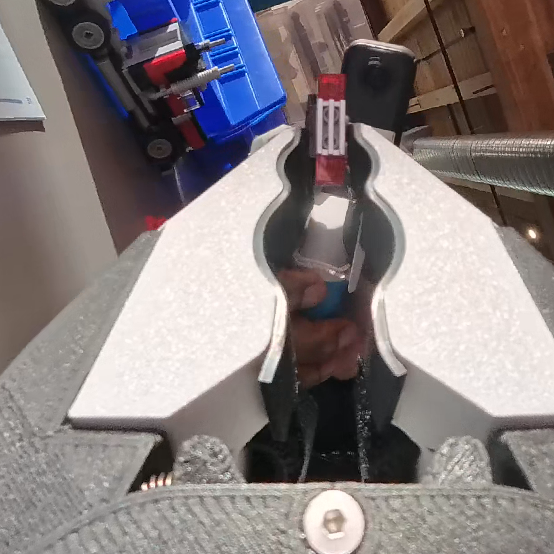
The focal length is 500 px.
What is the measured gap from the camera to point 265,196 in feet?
0.34

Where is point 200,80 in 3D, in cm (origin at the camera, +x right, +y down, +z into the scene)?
(-4.4, -11.6, 28.1)

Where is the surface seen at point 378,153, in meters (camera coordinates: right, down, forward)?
(0.024, -0.030, 0.113)

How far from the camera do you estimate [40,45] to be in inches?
8.52

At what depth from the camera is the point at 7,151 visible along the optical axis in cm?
16.5

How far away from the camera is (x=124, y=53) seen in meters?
0.28

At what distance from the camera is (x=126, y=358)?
0.08 meters

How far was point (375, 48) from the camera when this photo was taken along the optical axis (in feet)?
0.91

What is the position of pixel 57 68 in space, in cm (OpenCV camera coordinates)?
(-10.0, -9.7, 22.7)

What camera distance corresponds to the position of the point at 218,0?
453 mm

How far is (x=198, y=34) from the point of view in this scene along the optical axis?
443mm

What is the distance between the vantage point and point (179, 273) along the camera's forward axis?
8.9 cm
